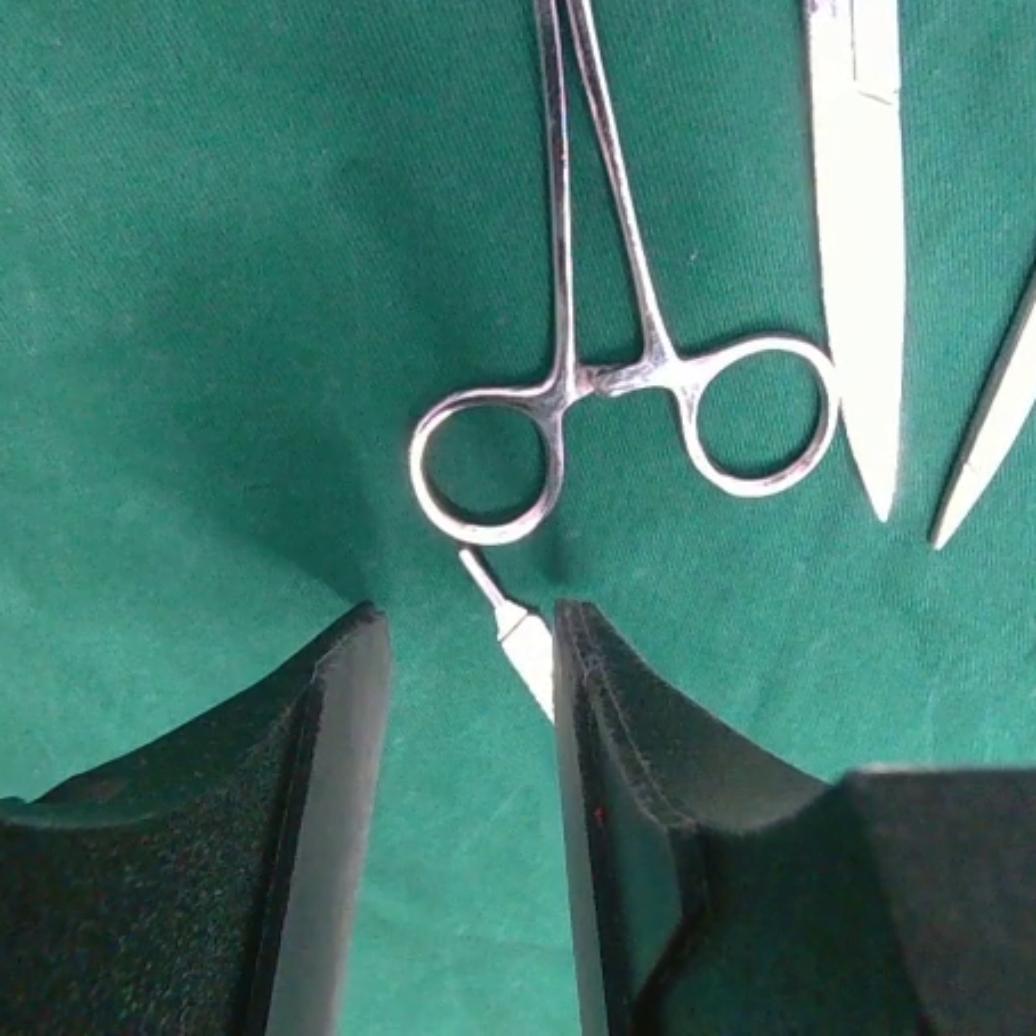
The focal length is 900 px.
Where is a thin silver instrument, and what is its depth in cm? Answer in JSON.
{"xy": [852, 7], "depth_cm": 10.4}
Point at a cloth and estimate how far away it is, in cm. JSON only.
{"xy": [147, 224], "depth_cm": 11.3}
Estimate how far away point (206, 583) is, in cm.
14.9
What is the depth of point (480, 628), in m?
0.161
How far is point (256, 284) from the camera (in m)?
0.119
